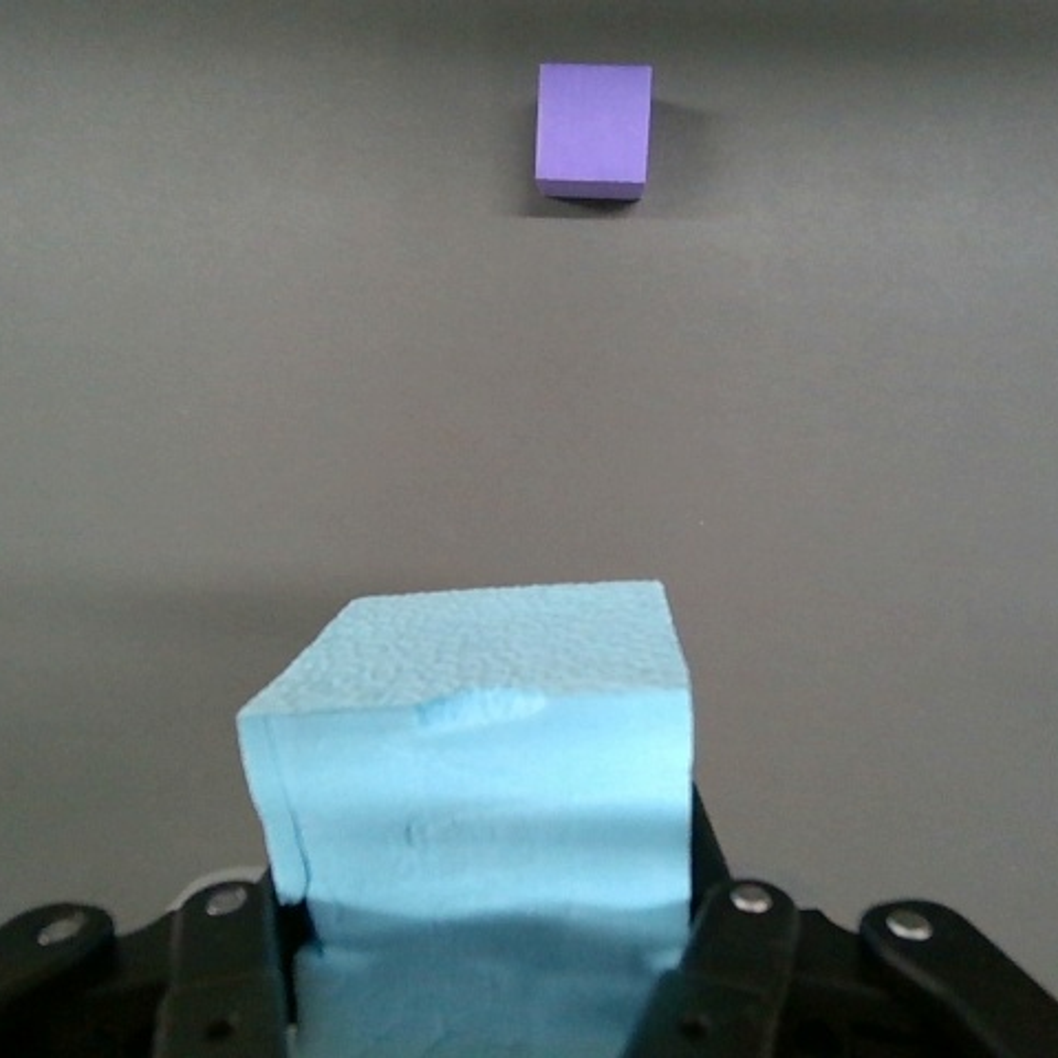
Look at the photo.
| required jaw opening for the purple block | 61 mm |
| the purple block observed depth | 473 mm |
